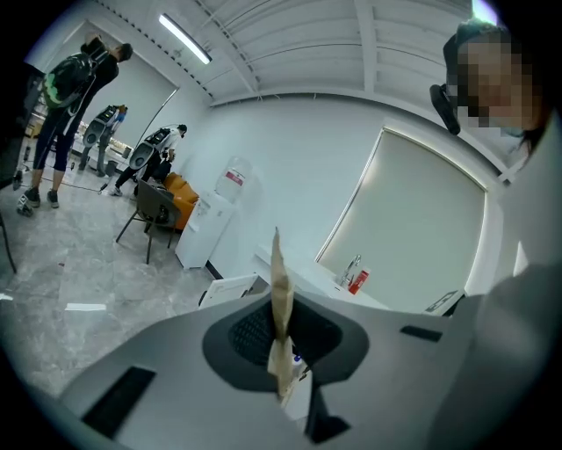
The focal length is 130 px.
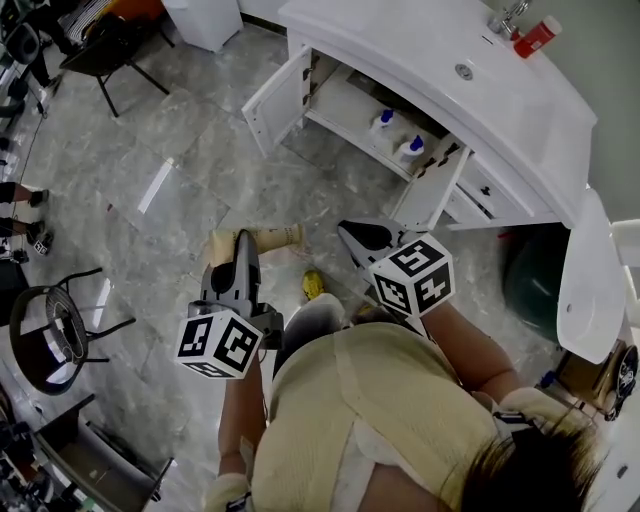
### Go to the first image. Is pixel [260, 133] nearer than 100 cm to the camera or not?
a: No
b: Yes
a: No

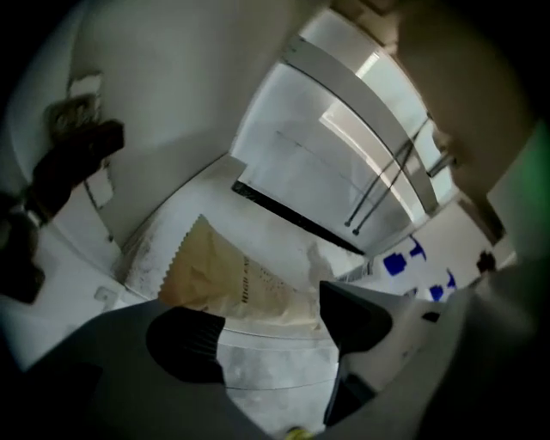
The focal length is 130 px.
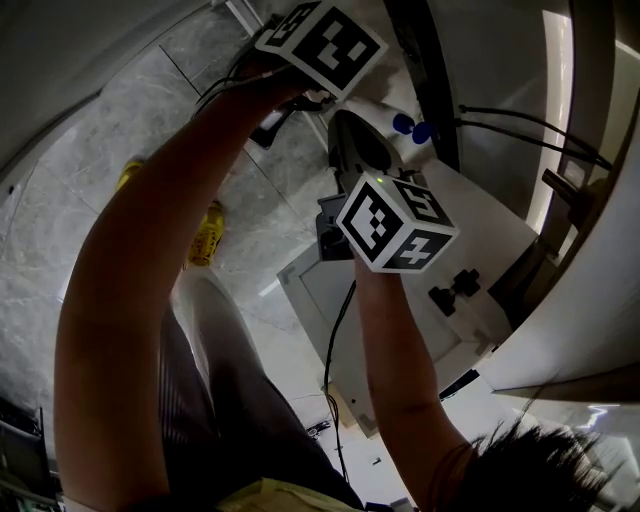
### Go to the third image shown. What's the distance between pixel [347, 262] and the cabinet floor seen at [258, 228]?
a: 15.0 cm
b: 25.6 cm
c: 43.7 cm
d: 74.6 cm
b: 25.6 cm

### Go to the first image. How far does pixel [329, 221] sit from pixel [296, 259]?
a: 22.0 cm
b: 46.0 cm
b: 46.0 cm

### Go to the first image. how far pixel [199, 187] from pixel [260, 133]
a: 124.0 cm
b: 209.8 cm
a: 124.0 cm

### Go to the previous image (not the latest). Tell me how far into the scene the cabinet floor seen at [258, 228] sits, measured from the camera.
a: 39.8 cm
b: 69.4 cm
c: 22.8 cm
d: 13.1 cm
c: 22.8 cm

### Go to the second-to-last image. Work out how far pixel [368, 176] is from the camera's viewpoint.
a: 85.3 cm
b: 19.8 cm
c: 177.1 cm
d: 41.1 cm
d: 41.1 cm

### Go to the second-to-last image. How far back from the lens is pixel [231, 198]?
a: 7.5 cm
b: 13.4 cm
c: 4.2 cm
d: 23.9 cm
d: 23.9 cm

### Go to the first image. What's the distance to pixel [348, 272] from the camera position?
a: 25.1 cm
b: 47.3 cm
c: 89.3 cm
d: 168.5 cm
c: 89.3 cm

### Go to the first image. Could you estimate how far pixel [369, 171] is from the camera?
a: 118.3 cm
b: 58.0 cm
a: 118.3 cm

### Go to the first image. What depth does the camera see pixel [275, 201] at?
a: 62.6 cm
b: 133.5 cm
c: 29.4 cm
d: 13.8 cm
b: 133.5 cm

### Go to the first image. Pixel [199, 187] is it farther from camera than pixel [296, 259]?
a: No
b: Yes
b: Yes

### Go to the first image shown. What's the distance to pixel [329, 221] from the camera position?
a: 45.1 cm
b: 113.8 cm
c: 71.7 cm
b: 113.8 cm

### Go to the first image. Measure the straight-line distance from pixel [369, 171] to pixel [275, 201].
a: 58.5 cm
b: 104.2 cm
b: 104.2 cm

